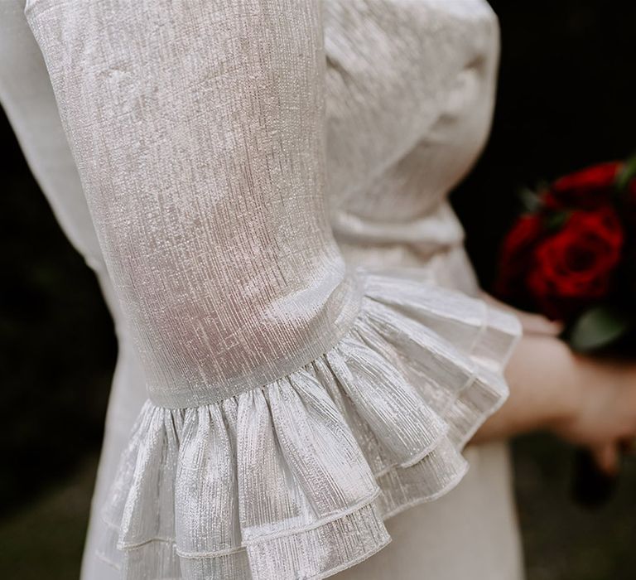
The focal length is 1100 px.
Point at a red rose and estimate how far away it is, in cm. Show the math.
Position in the image: (576, 263)
Edges: (542, 311), (614, 210)
Size in pixels = √((614 - 542)² + (311 - 210)²) = 124 px
Real size ≈ 8.4 cm
Distance from the camera = focal length × real size / size in pixels = 1100 × 8.4 / 124 = 74.5 cm
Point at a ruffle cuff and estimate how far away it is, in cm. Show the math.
Position in the image: (313, 448)
Edges: (108, 561), (518, 329)
Size in pixels = √((518 - 108)² + (561 - 329)²) = 471 px
Real size ≈ 23.4 cm
Distance from the camera = focal length × real size / size in pixels = 1100 × 23.4 / 471 = 54.6 cm
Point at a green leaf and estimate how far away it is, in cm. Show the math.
Position in the image: (597, 328)
Edges: (568, 341), (627, 316)
Size in pixels = √((627 - 568)² + (341 - 316)²) = 64 px
Real size ≈ 4.1 cm
Distance from the camera = focal length × real size / size in pixels = 1100 × 4.1 / 64 = 70.5 cm
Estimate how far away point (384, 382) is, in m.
0.55
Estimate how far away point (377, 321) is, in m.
0.57
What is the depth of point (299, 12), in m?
0.53
